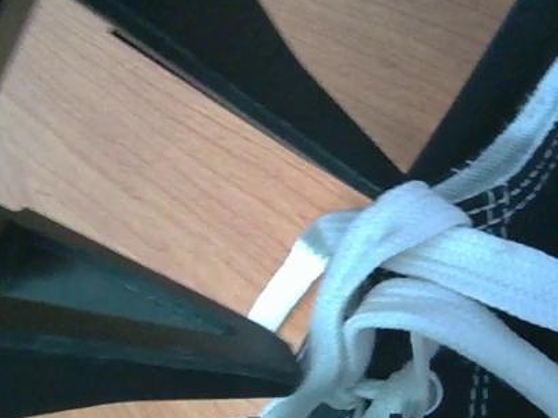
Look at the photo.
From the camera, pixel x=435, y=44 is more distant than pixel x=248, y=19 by 8.7 cm.
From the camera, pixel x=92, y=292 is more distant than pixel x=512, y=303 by 2.7 cm.
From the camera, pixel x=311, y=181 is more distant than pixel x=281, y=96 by 10.7 cm.
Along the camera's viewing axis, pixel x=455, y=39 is 15.2 cm out.
